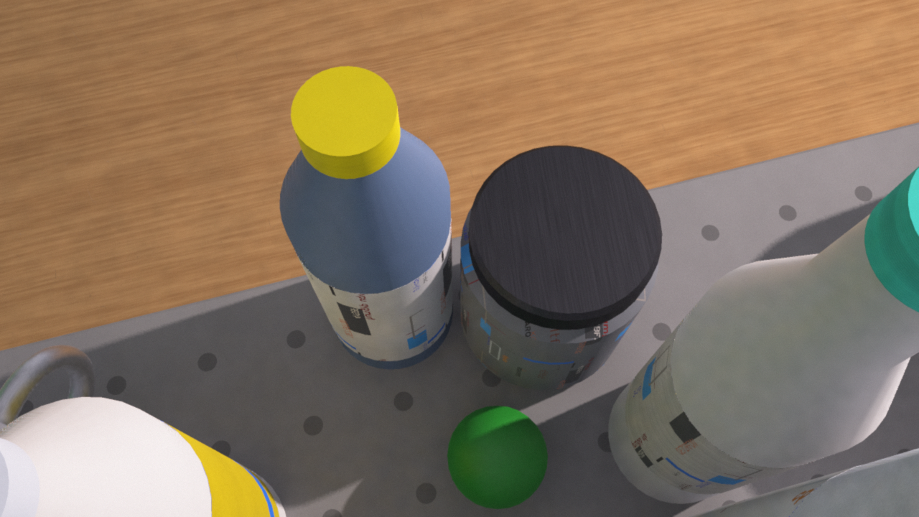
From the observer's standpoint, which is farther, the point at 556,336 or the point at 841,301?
the point at 556,336

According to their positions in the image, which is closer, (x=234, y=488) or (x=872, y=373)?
(x=872, y=373)

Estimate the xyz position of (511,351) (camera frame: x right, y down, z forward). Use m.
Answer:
(0.021, 0.038, 0.316)

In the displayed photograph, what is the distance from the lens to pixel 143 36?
140.1 cm

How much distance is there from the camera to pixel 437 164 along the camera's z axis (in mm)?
267

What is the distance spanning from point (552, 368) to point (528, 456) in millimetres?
37

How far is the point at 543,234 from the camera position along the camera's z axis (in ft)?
0.934

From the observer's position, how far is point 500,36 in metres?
1.401

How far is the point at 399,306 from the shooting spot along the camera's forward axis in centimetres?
29.0

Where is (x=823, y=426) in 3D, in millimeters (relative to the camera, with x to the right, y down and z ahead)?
(97, 44, 206)

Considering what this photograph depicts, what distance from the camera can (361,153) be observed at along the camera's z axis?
0.703 ft

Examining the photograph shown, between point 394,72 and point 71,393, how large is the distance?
3.628 ft

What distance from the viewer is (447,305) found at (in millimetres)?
340

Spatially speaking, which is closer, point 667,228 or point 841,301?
point 841,301

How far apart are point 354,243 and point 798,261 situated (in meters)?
0.130

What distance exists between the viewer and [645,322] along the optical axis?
378mm

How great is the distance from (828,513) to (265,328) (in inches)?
10.65

